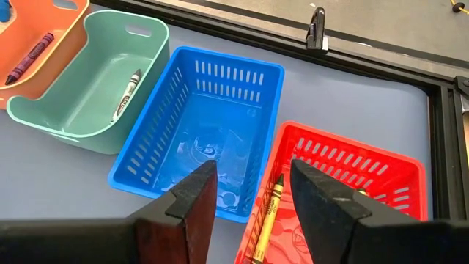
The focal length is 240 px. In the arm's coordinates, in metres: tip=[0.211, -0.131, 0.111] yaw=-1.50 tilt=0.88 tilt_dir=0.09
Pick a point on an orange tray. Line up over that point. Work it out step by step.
Orange tray: at (39, 17)
Where the gripper would land: (251, 204)
Error right in the image ≈ -0.266 m
Error up in the image ≈ 0.242 m
Image right, in the arm's axes = (cos(yaw), sin(yaw)) = (cos(-1.50), sin(-1.50)) = (0.071, -0.997)
Image up, in the arm's axes = (-sin(yaw), cos(yaw)) = (0.997, 0.071)
Move = error right * image right + error up * image up = -0.266 * (0.071, -0.997) + 0.242 * (0.997, 0.071) = (0.222, 0.282) m
Goal = tip + move = (0.211, -0.131) + (0.222, 0.282) = (0.433, 0.151) m
Length of the move = sqrt(0.222^2 + 0.282^2) = 0.359 m
Lined up before moving (within 0.02 m)? 0.359 >= 0.02, so no
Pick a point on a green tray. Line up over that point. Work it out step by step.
Green tray: at (70, 113)
Where the gripper would land: (251, 204)
Error right in the image ≈ -0.190 m
Error up in the image ≈ 0.106 m
Image right, in the arm's axes = (cos(yaw), sin(yaw)) = (cos(-1.50), sin(-1.50)) = (0.071, -0.997)
Image up, in the arm's axes = (-sin(yaw), cos(yaw)) = (0.997, 0.071)
Move = error right * image right + error up * image up = -0.190 * (0.071, -0.997) + 0.106 * (0.997, 0.071) = (0.092, 0.197) m
Goal = tip + move = (0.211, -0.131) + (0.092, 0.197) = (0.303, 0.066) m
Length of the move = sqrt(0.092^2 + 0.197^2) = 0.217 m
Lined up before moving (within 0.02 m)? 0.217 >= 0.02, so no
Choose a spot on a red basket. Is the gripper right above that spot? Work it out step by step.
Red basket: at (367, 167)
Where the gripper would land: (251, 204)
Error right in the image ≈ 0.101 m
Error up in the image ≈ 0.035 m
Image right, in the arm's axes = (cos(yaw), sin(yaw)) = (cos(-1.50), sin(-1.50)) = (0.071, -0.997)
Image up, in the arm's axes = (-sin(yaw), cos(yaw)) = (0.997, 0.071)
Move = error right * image right + error up * image up = 0.101 * (0.071, -0.997) + 0.035 * (0.997, 0.071) = (0.042, -0.098) m
Goal = tip + move = (0.211, -0.131) + (0.042, -0.098) = (0.253, -0.229) m
Length of the move = sqrt(0.042^2 + (-0.098)^2) = 0.107 m
Lined up (within 0.02 m)? 0.107 >= 0.02, so no
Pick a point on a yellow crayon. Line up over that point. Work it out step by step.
Yellow crayon: at (262, 241)
Where the gripper would land: (251, 204)
Error right in the image ≈ 0.011 m
Error up in the image ≈ -0.021 m
Image right, in the arm's axes = (cos(yaw), sin(yaw)) = (cos(-1.50), sin(-1.50)) = (0.071, -0.997)
Image up, in the arm's axes = (-sin(yaw), cos(yaw)) = (0.997, 0.071)
Move = error right * image right + error up * image up = 0.011 * (0.071, -0.997) + (-0.021) * (0.997, 0.071) = (-0.020, -0.012) m
Goal = tip + move = (0.211, -0.131) + (-0.020, -0.012) = (0.191, -0.143) m
Length of the move = sqrt((-0.020)^2 + (-0.012)^2) = 0.023 m
Lined up before moving (within 0.02 m)? 0.023 >= 0.02, so no
